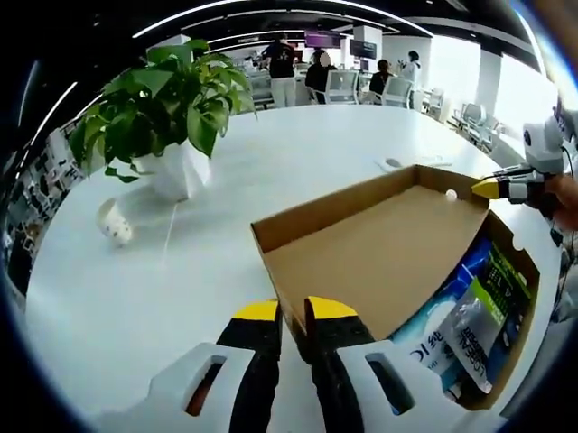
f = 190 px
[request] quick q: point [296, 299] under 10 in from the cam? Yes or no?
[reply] Yes.
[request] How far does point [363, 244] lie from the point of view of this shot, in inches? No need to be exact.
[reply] Approximately 8 in.
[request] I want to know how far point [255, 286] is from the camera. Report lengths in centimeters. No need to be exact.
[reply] Approximately 22 cm.
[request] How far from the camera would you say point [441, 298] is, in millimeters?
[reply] Approximately 136 mm.
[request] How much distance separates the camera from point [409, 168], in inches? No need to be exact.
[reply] Approximately 11 in.
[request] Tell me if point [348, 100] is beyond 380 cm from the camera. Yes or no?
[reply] No.
